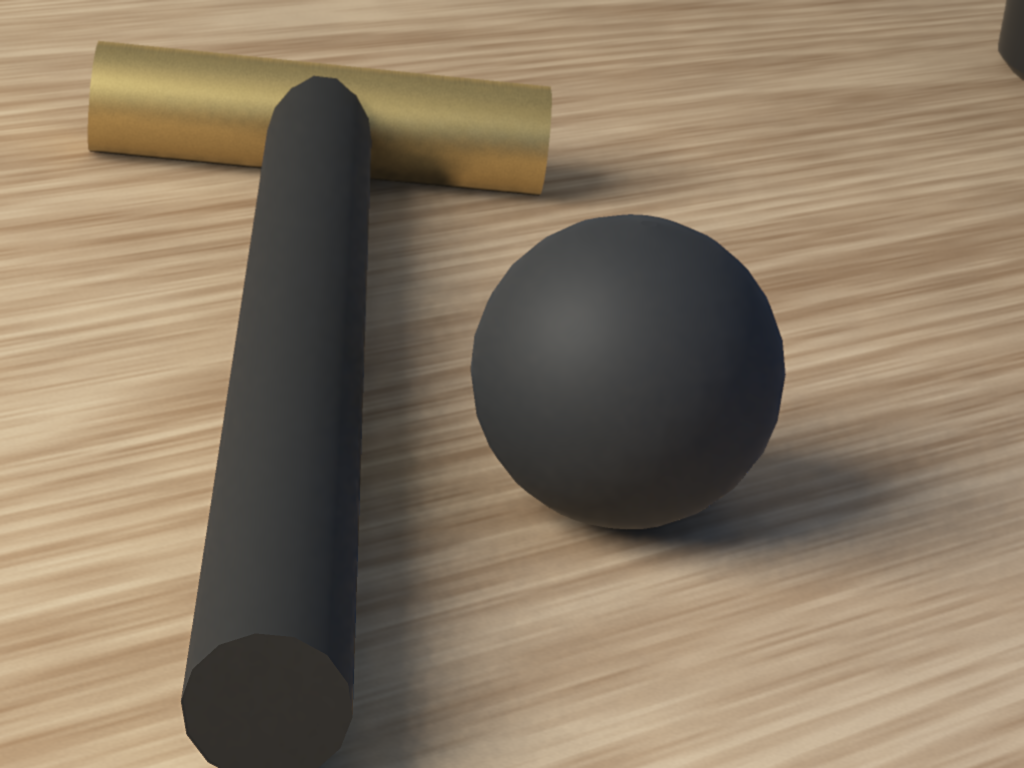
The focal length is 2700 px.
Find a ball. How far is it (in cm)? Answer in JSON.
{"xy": [628, 371], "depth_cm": 46.0}
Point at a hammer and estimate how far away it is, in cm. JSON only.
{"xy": [298, 350], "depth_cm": 48.8}
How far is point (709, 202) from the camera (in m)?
0.676
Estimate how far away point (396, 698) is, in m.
0.427
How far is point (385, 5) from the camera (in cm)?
81.6
